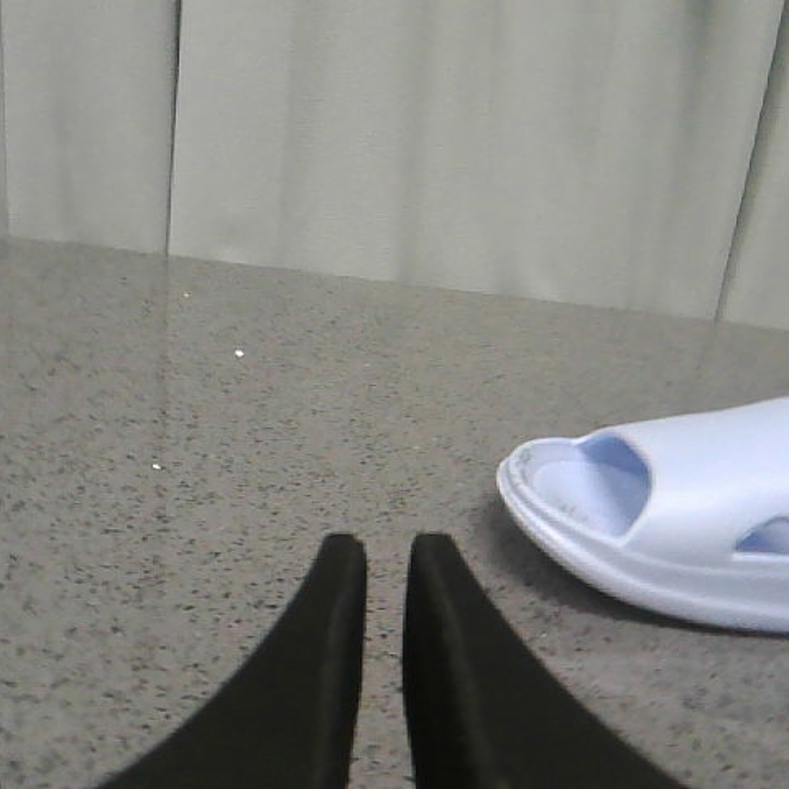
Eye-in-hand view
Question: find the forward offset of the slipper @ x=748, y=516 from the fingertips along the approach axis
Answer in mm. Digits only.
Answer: 135

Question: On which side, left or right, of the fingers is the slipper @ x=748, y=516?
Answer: right

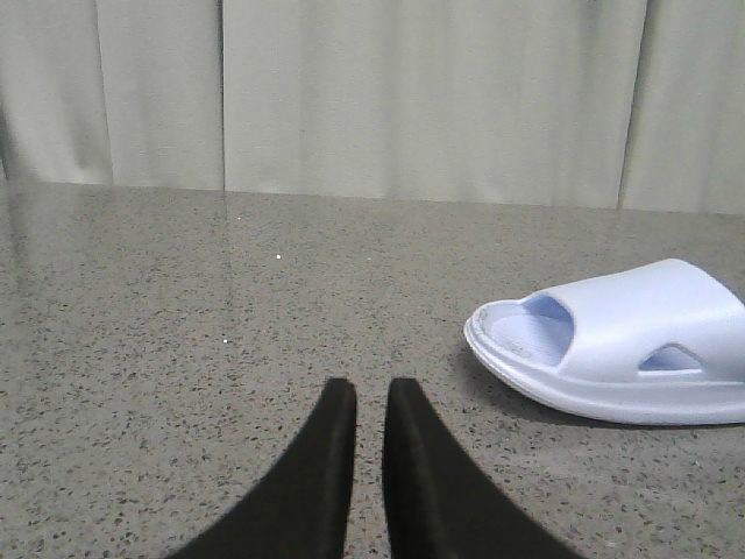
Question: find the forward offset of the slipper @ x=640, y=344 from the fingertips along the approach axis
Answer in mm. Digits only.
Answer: 136

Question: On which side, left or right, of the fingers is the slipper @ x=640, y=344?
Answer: right

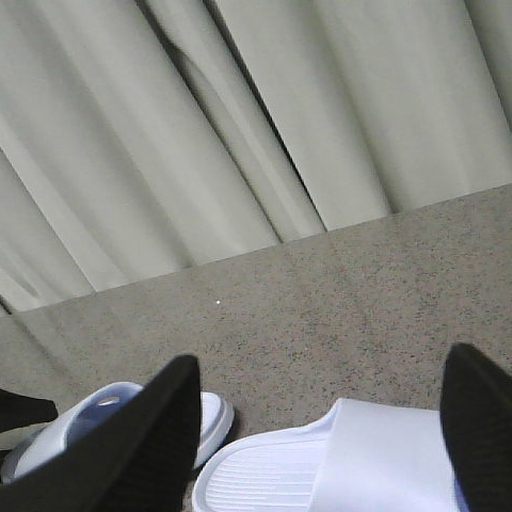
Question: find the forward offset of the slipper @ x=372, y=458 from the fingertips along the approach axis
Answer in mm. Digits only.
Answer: 139

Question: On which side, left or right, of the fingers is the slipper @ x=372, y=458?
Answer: right

